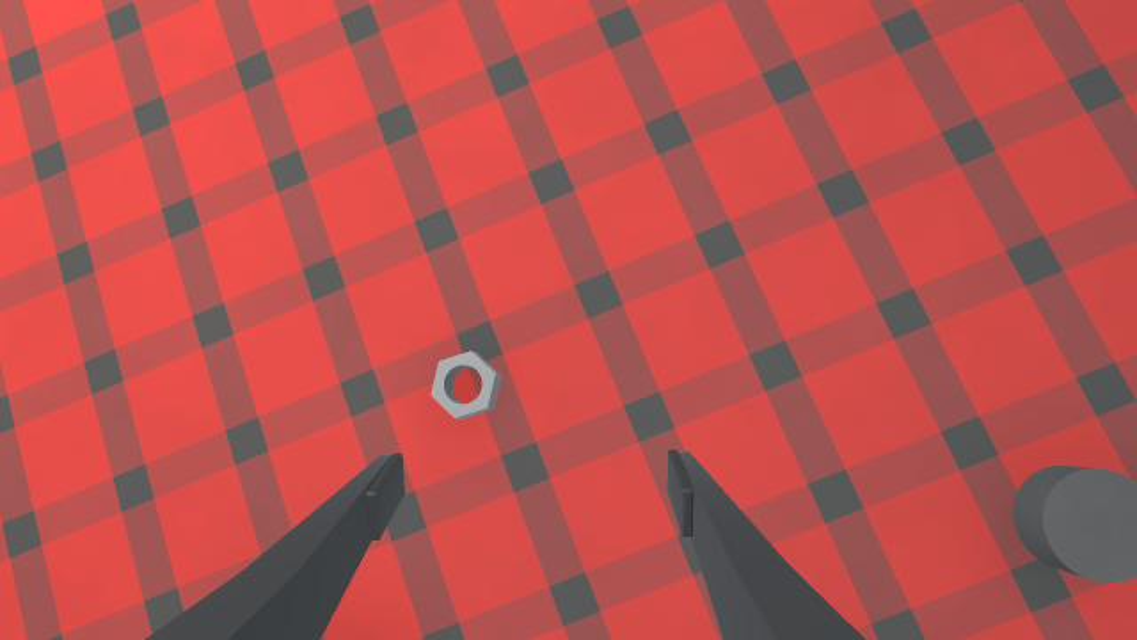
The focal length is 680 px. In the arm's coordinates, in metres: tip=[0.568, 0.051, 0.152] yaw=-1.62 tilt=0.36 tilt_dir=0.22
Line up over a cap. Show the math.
Cap: at (1081, 521)
Spot straight below the gripper: (582, 454)
Error right in the picture: about 0.184 m
Error up in the picture: about -0.026 m
Picture right, in the arm's axes = (cos(yaw), sin(yaw)) = (cos(-1.62), sin(-1.62)) = (-0.049, -0.999)
Picture up, in the arm's axes = (-sin(yaw), cos(yaw)) = (0.999, -0.049)
Move = error right * picture right + error up * picture up = 0.184 * (-0.049, -0.999) + (-0.026) * (0.999, -0.049) = (-0.035, -0.183) m
New position = tip + move = (0.568, 0.051) + (-0.035, -0.183) = (0.533, -0.132) m
Distance to move = sqrt((-0.035)^2 + (-0.183)^2) = 0.186 m
Lined up before moving (within 0.02 m)? 0.186 >= 0.02, so no
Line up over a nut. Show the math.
Nut: at (452, 372)
Spot straight below the gripper: (582, 454)
Error right in the picture: about -0.056 m
Error up in the picture: about 0.036 m
Picture right, in the arm's axes = (cos(yaw), sin(yaw)) = (cos(-1.62), sin(-1.62)) = (-0.049, -0.999)
Picture up, in the arm's axes = (-sin(yaw), cos(yaw)) = (0.999, -0.049)
Move = error right * picture right + error up * picture up = -0.056 * (-0.049, -0.999) + 0.036 * (0.999, -0.049) = (0.039, 0.054) m
New position = tip + move = (0.568, 0.051) + (0.039, 0.054) = (0.607, 0.105) m
Distance to move = sqrt(0.039^2 + 0.054^2) = 0.067 m
Lined up before moving (within 0.02 m)? 0.067 >= 0.02, so no
